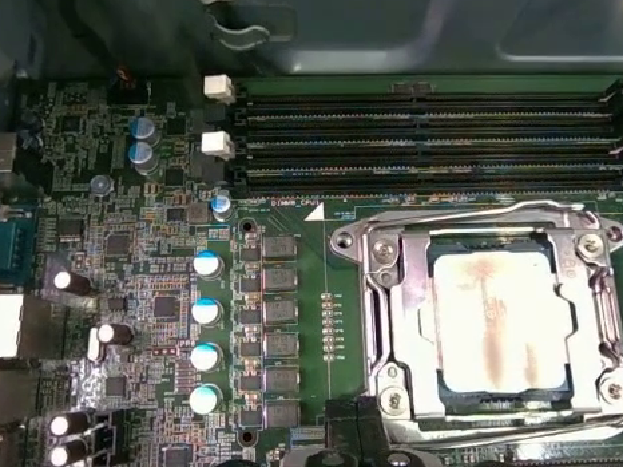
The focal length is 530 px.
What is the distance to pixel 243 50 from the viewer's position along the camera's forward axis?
178 mm

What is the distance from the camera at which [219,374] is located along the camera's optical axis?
0.17m

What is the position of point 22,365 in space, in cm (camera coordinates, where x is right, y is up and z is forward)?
(-8.4, -3.9, 15.6)

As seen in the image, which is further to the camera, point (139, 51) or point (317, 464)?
point (139, 51)

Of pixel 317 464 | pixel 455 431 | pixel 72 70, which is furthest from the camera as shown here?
pixel 72 70

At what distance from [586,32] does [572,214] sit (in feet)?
0.20

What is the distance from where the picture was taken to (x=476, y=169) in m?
0.18

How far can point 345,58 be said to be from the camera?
189 millimetres

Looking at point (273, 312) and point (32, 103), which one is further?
point (32, 103)

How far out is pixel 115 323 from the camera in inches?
6.70

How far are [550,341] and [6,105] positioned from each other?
0.642 feet

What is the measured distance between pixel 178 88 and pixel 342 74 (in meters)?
0.06

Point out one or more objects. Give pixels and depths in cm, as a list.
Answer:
- thin metal locking lever [469, 214]: 17.7 cm
- cpu cover [596, 317]: 16.9 cm
- green motherboard [137, 159]: 17.4 cm

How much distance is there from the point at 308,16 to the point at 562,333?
12.9 cm

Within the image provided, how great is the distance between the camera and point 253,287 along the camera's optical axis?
0.17m

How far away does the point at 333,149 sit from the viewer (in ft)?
0.60

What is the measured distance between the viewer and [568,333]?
0.547 ft

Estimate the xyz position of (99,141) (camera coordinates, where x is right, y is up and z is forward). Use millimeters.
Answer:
(-74, 32, 184)
